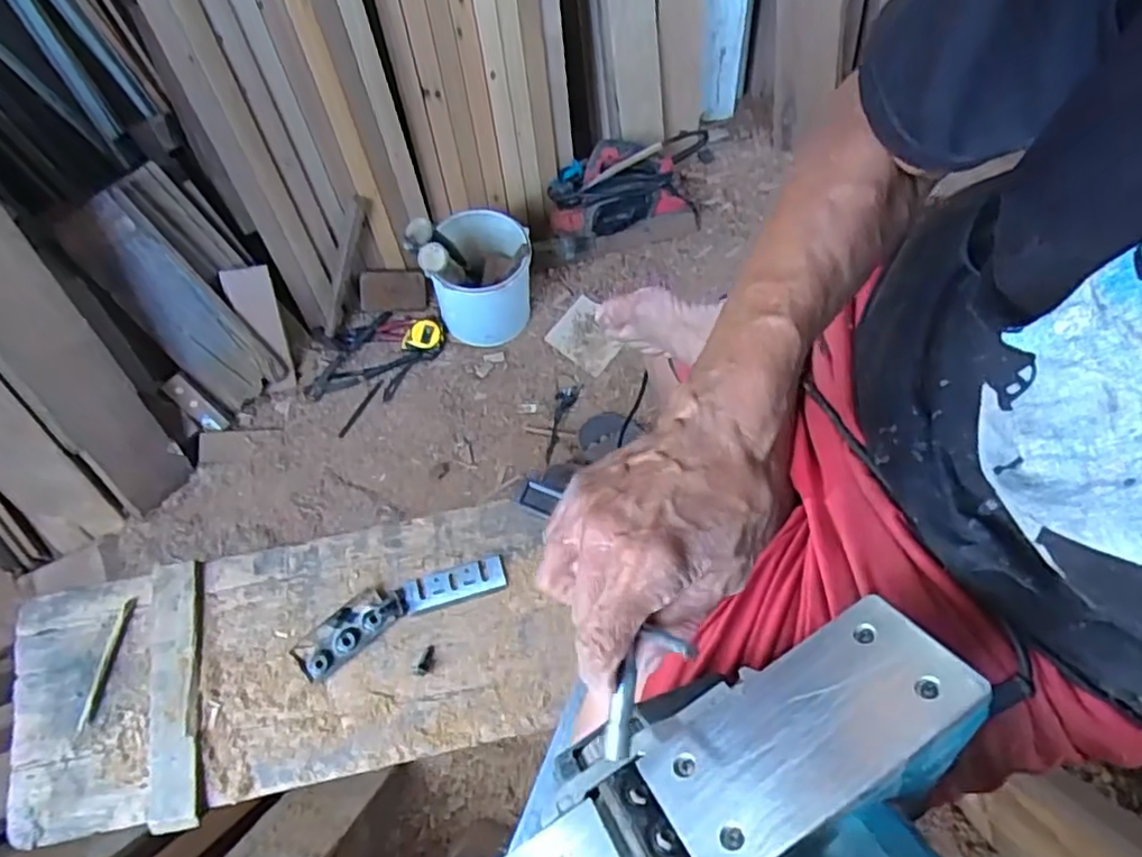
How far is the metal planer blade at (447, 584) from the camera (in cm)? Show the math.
Endpoints: (404, 599), (506, 571)
True span ≈ 8.7 cm
Span in the image = sqrt((506 - 404)^2 + (599 - 571)^2) = 106 px
Focal length ≈ 700 px
Distance = focal length * true span / span in the image = 700 * 8.7 / 106 = 57.5 cm
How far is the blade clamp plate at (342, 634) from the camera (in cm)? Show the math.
Endpoints: (300, 669), (400, 588)
True span ≈ 10.4 cm
Span in the image = sqrt((400 - 300)^2 + (669 - 588)^2) = 129 px
Distance = focal length * true span / span in the image = 700 * 10.4 / 129 = 56.4 cm
